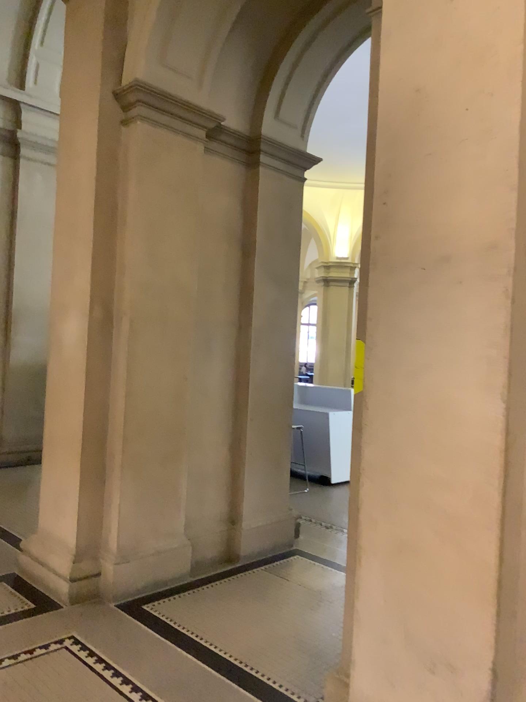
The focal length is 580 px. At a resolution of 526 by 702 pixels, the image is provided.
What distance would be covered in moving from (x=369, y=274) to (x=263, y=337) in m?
2.38

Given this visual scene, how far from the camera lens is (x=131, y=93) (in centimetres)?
368

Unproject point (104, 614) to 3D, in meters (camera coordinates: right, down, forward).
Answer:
(-0.93, 1.59, 3.42)

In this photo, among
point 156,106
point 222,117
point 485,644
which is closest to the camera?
point 485,644

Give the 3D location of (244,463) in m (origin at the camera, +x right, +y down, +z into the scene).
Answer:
(-0.14, 0.93, 4.54)

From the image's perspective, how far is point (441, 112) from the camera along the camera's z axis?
6.58ft

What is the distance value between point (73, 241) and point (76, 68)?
1.14m

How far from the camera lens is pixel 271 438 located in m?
4.63

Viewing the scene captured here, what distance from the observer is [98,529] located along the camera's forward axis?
3.76 metres

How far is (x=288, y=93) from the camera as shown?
14.8 ft

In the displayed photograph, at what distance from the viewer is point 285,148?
4594mm

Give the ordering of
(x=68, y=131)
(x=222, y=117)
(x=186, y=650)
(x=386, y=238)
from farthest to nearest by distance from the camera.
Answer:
1. (x=222, y=117)
2. (x=68, y=131)
3. (x=186, y=650)
4. (x=386, y=238)

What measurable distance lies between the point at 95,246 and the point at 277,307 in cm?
150

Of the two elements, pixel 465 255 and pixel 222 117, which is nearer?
pixel 465 255

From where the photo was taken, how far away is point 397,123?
214 cm

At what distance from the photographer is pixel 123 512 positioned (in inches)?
147

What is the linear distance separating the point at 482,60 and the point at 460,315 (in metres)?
0.83

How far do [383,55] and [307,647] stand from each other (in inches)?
113

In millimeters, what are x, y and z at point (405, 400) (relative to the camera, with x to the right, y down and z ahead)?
(507, 201, 2062)

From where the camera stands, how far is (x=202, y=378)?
4.23 metres

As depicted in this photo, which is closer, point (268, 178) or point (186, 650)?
point (186, 650)

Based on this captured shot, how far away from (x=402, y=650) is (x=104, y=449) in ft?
7.73

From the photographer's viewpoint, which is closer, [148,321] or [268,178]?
[148,321]
